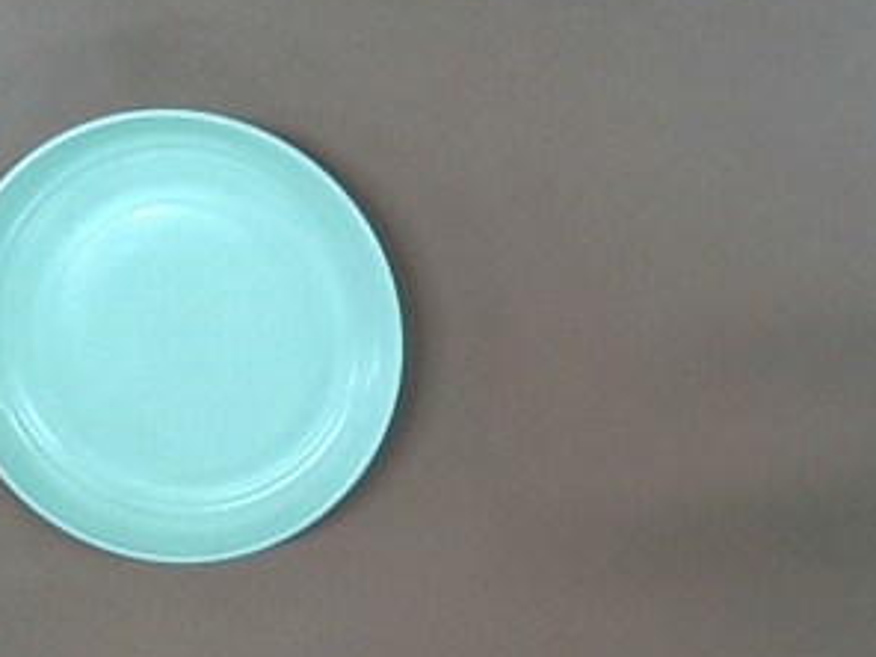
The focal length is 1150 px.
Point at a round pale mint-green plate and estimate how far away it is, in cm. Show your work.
Pixel: (176, 321)
Edge pixels: (174, 110), (174, 560)
Span in pixels = 560 - 110 = 450 px
Real span ~ 19.9 cm
Depth = focal length * real span / span in pixels = 1150 * 19.9 / 450 = 50.9 cm
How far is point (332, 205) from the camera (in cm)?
48.5
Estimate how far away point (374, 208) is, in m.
0.506
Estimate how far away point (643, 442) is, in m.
0.530
